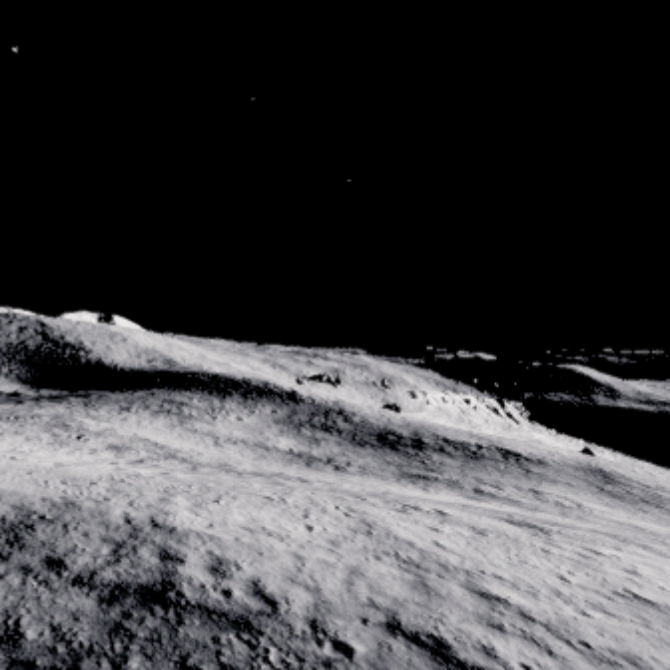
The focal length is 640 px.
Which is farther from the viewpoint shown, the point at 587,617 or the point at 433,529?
the point at 433,529

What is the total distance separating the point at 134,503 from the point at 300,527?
4.38 metres

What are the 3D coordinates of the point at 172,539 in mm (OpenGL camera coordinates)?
(-3528, -4554, -14650)

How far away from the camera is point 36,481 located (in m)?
18.5

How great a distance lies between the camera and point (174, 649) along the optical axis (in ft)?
33.4

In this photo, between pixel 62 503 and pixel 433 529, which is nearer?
pixel 62 503

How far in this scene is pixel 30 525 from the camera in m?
14.5

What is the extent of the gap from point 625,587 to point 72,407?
193 feet

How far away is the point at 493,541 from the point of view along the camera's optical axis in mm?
18547

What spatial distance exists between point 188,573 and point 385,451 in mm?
52027

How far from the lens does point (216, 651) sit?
1024 cm

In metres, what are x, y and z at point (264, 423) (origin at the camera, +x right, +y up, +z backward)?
(-7.56, -10.04, -72.16)

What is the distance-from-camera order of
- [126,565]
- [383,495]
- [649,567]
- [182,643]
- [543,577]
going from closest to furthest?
[182,643], [126,565], [543,577], [649,567], [383,495]

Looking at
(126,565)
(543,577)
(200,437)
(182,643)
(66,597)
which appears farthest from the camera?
(200,437)

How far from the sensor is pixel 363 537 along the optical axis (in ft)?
56.4

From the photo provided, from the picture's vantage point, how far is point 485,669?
10.6m

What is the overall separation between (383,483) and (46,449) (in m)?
21.7

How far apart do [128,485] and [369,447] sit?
4711 centimetres

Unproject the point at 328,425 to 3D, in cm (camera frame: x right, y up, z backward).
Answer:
(-51, -1079, -7529)

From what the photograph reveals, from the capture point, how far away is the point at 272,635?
10.9 m

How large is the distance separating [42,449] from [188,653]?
3075 centimetres

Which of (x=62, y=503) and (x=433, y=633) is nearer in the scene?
(x=433, y=633)

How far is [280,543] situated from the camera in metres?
15.3
